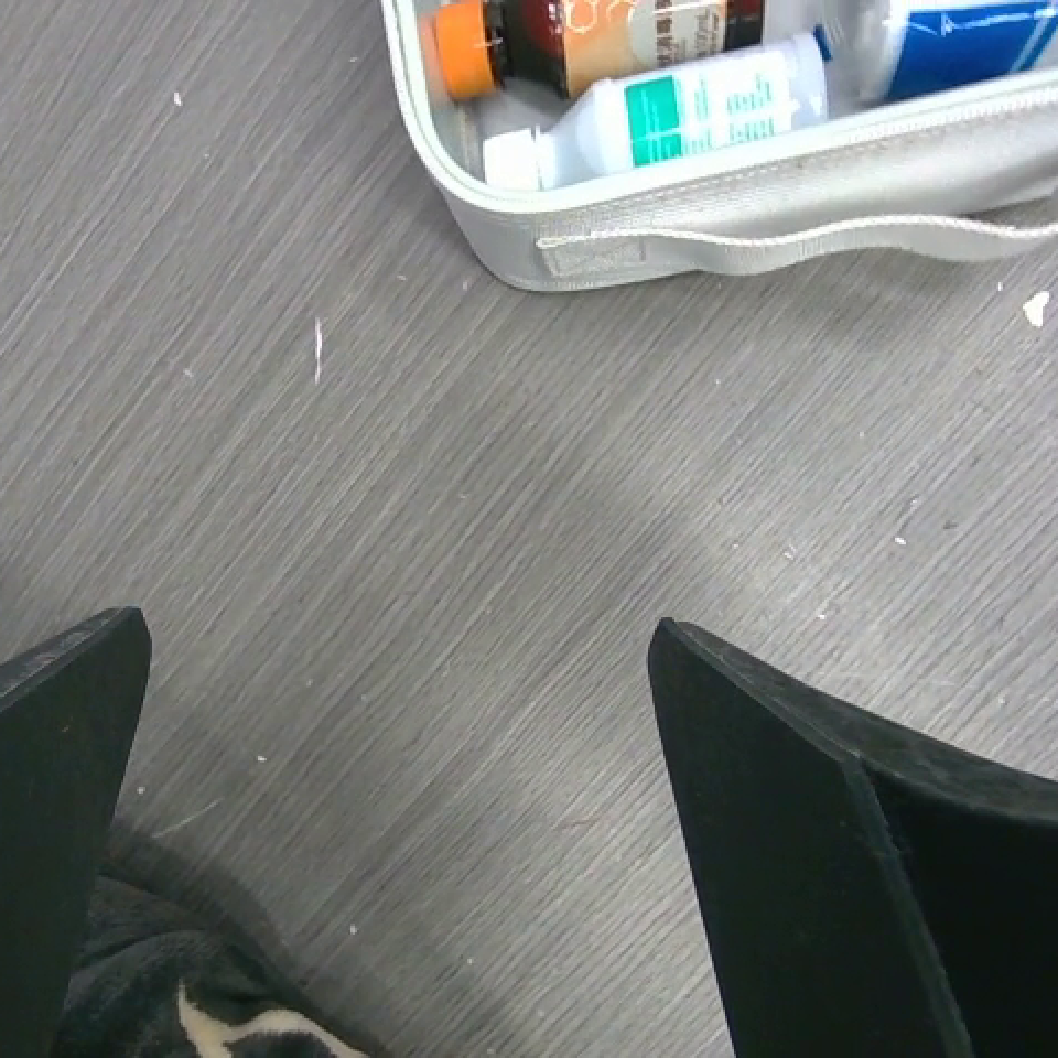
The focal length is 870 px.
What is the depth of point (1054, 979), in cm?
6.1
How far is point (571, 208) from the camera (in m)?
0.23
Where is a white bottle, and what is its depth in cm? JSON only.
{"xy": [752, 93], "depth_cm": 24.3}
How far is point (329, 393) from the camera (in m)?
0.33
